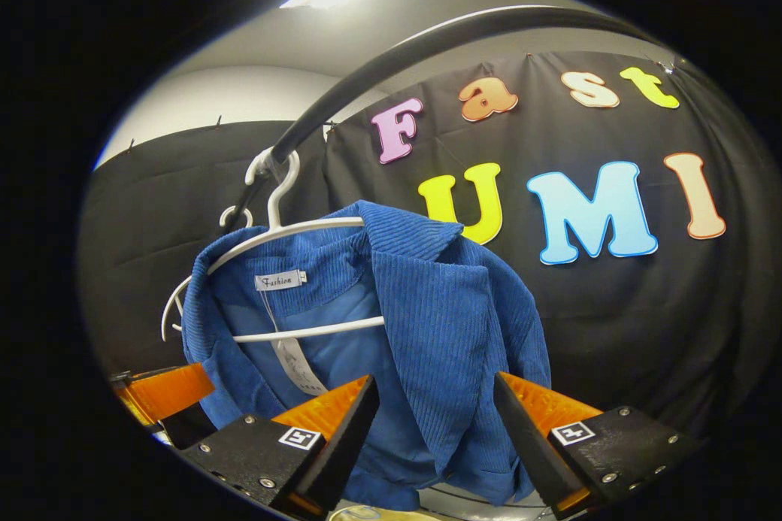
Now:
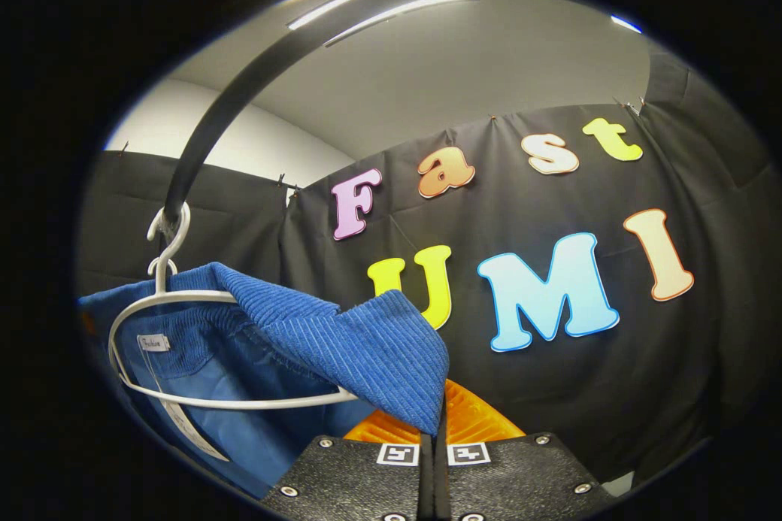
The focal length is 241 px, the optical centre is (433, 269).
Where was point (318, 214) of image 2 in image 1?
[360, 143]
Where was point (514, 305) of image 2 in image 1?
[562, 220]
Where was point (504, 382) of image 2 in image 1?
[551, 295]
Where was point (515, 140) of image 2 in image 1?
[554, 75]
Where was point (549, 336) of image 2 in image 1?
[593, 253]
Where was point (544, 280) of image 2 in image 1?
[590, 200]
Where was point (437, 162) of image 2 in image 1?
[478, 90]
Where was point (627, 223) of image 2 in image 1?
[667, 160]
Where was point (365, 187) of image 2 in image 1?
[407, 115]
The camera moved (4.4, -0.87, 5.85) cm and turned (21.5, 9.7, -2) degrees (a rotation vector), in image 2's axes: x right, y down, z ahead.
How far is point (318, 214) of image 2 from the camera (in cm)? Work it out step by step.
In image 1: (360, 143)
Lens distortion: too large to triangulate
Depth ≈ 105.2 cm
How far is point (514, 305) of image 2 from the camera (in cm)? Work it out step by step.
In image 1: (562, 220)
Lens distortion: too large to triangulate
Depth ≈ 64.6 cm
